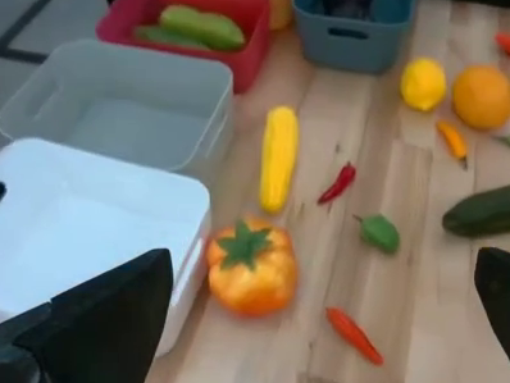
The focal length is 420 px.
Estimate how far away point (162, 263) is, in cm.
10.1
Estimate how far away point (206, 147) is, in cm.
38.4
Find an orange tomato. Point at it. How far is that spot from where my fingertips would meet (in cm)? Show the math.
Where the fingertips would meet: pixel (324, 270), depth ≈ 11.0 cm
Orange tomato: pixel (249, 252), depth ≈ 32.1 cm
Forward = object depth − fingertip depth = 32.1 − 11.0 = 21.1 cm
Right of the fingertips ≈ -3.8 cm
Down from the fingertips ≈ 2.4 cm
Straight-line distance = √(forward² + right² + down²) = √(21.1² + (-3.8)² + 2.4²) = 21.6 cm
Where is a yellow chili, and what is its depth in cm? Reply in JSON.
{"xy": [456, 146], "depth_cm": 44.3}
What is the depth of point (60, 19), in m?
2.014
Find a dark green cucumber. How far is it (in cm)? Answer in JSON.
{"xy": [502, 210], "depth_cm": 37.9}
